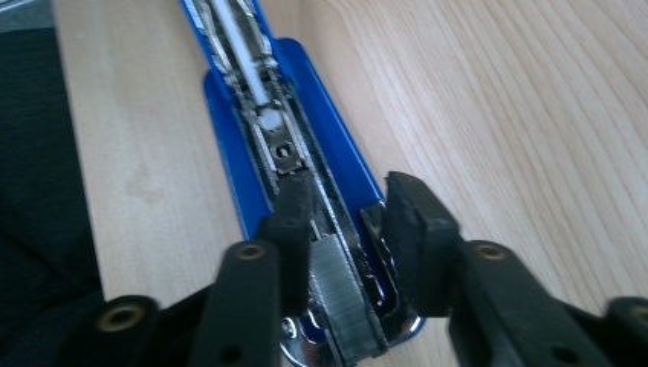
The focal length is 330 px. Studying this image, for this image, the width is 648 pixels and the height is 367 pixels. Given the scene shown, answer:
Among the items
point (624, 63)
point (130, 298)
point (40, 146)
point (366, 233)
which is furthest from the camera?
point (40, 146)

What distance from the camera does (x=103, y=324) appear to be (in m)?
0.056

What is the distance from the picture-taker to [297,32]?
6.26 inches

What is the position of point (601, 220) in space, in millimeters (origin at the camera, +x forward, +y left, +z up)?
(129, -108, -15)

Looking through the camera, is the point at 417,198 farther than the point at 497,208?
No

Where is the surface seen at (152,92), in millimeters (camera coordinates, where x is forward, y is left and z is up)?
(158, 82, 43)

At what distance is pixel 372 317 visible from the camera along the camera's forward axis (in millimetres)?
96

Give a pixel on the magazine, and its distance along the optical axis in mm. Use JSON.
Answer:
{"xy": [306, 190], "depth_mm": 88}

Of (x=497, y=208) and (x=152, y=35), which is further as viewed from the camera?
(x=152, y=35)

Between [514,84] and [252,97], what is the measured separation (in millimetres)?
112

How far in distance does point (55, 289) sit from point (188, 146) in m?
0.159

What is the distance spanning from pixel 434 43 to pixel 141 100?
0.460ft

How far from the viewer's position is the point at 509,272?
0.062 m

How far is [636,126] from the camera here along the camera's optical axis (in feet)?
0.446

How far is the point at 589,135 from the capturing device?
137 millimetres

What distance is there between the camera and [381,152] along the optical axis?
0.142m

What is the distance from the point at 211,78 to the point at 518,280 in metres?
0.135

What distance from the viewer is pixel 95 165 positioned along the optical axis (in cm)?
15.1
